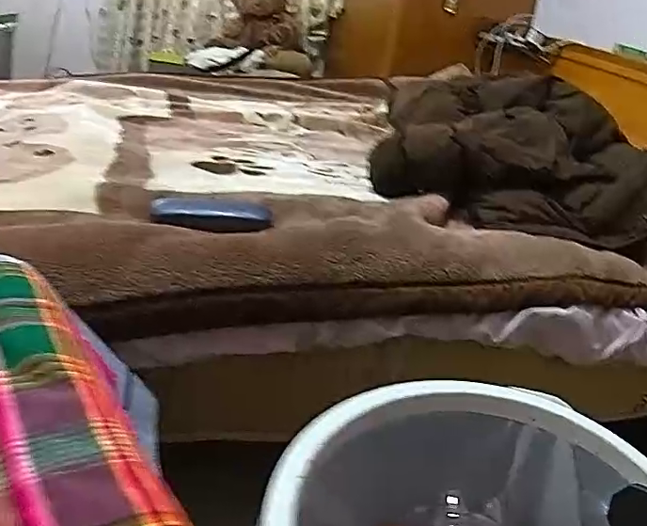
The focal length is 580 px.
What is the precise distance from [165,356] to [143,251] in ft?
0.35

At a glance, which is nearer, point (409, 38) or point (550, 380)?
point (550, 380)

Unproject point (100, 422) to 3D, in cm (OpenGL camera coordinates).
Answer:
(-11.1, -7.4, -26.4)

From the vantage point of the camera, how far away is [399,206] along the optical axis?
0.79 meters

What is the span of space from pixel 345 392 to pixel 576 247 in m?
0.40

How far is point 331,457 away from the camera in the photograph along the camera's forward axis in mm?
276

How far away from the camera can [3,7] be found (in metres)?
2.19

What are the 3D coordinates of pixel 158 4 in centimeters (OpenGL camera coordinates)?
(-70.9, 120.9, -236.3)

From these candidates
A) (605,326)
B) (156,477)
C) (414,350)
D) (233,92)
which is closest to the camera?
(156,477)

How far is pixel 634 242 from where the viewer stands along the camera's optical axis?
816 millimetres

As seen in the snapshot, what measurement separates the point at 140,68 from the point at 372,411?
2486 mm

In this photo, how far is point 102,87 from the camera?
1.50 metres

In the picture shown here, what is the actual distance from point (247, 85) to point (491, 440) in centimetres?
159.3

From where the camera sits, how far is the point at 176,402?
582mm

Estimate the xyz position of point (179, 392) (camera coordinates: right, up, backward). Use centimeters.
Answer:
(-15.1, -13.1, -57.9)

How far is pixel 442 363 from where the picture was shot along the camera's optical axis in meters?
0.67

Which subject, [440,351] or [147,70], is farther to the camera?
[147,70]

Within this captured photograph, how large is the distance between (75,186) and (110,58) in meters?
1.93

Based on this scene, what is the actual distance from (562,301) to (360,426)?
0.50 meters

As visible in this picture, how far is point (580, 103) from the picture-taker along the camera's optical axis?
978 mm

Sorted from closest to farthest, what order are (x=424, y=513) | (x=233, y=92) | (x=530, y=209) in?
1. (x=424, y=513)
2. (x=530, y=209)
3. (x=233, y=92)

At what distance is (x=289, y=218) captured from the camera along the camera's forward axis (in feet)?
2.44

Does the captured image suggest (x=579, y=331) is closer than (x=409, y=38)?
Yes
